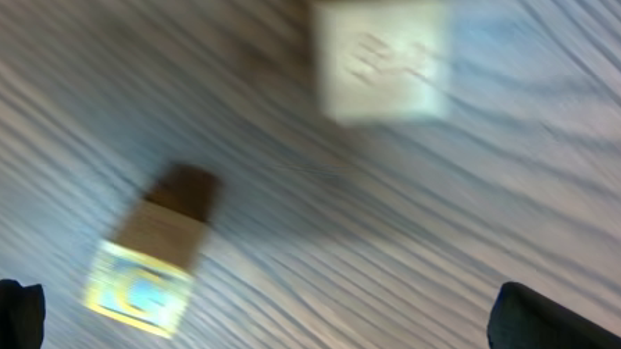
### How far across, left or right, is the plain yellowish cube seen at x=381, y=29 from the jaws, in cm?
3.4 centimeters to the right

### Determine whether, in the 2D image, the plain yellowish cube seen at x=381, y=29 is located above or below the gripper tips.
Above

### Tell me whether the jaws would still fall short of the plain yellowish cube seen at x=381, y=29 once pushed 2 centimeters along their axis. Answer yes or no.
Yes

